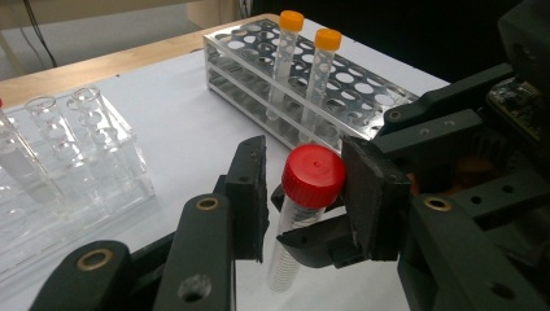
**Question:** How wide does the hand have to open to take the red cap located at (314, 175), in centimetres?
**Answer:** About 2.0cm.

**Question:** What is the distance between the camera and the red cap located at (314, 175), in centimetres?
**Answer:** About 9.4cm.

